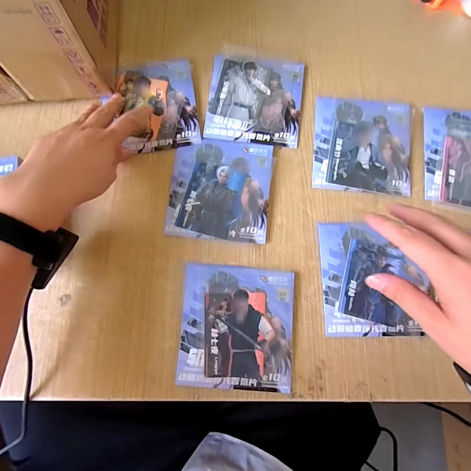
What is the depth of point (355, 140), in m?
0.407
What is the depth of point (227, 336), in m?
0.348
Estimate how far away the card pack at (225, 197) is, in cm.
39.3
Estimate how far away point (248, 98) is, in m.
0.423
